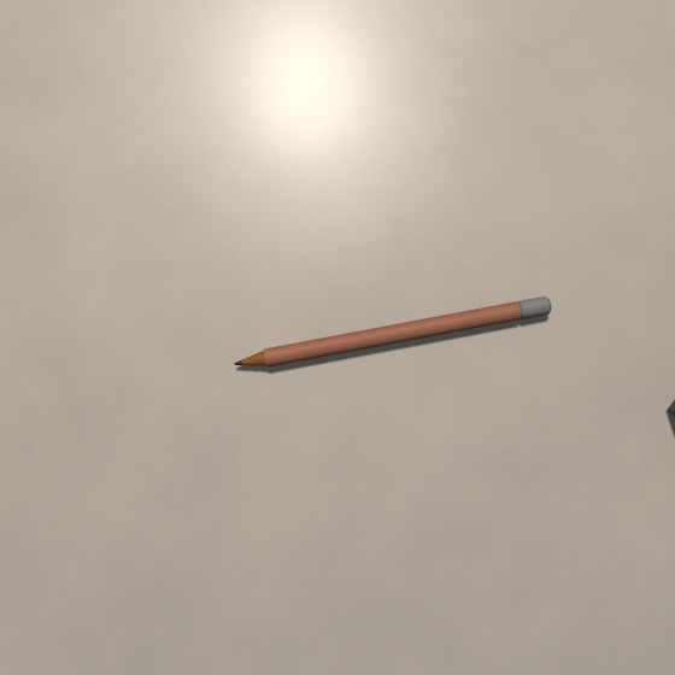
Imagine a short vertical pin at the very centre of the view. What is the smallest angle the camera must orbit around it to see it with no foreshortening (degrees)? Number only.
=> 87
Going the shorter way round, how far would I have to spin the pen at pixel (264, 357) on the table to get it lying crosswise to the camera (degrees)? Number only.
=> 11
